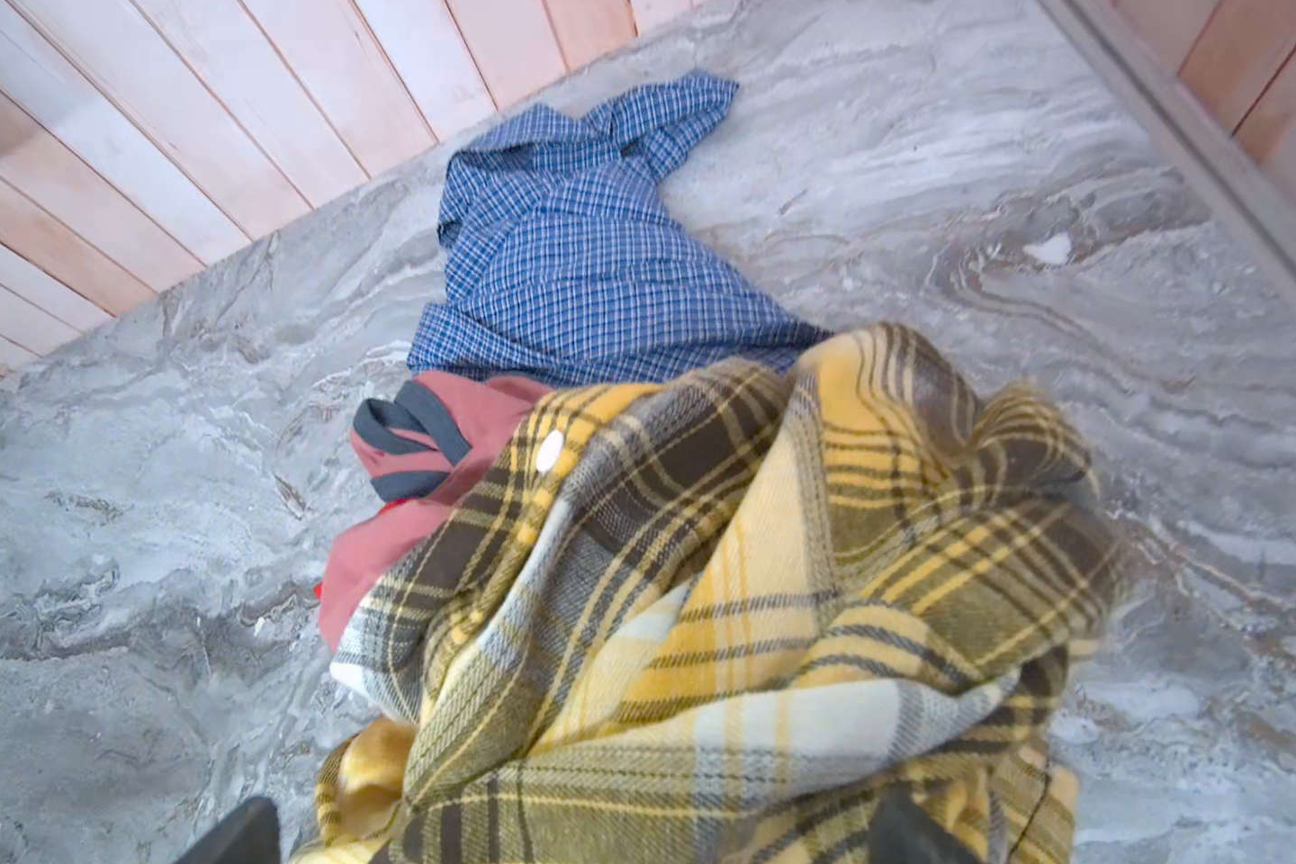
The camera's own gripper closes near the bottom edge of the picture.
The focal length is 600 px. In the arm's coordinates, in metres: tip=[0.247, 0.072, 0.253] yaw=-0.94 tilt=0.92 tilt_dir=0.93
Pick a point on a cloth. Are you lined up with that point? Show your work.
Cloth: at (586, 293)
Spot straight below the gripper: (743, 776)
Error right in the picture ~ -0.053 m
Error up in the picture ~ 0.244 m
Picture right, in the arm's axes = (cos(yaw), sin(yaw)) = (cos(-0.94), sin(-0.94)) = (0.590, -0.808)
Picture up, in the arm's axes = (-sin(yaw), cos(yaw)) = (0.808, 0.590)
Move = error right * picture right + error up * picture up = -0.053 * (0.590, -0.808) + 0.244 * (0.808, 0.590) = (0.166, 0.187) m
Goal = tip + move = (0.247, 0.072) + (0.166, 0.187) = (0.413, 0.259) m
Distance to move = sqrt(0.166**2 + 0.187**2) = 0.250 m
Lined up (within 0.02 m)? 0.250 >= 0.02, so no
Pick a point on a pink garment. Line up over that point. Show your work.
Pink garment: at (490, 406)
Spot straight below the gripper: (743, 776)
Error right in the picture ~ -0.098 m
Error up in the picture ~ 0.168 m
Picture right, in the arm's axes = (cos(yaw), sin(yaw)) = (cos(-0.94), sin(-0.94)) = (0.590, -0.808)
Picture up, in the arm's axes = (-sin(yaw), cos(yaw)) = (0.808, 0.590)
Move = error right * picture right + error up * picture up = -0.098 * (0.590, -0.808) + 0.168 * (0.808, 0.590) = (0.078, 0.178) m
Goal = tip + move = (0.247, 0.072) + (0.078, 0.178) = (0.325, 0.250) m
Distance to move = sqrt(0.078**2 + 0.178**2) = 0.194 m
Lined up to begin with (within 0.02 m)? 0.194 >= 0.02, so no
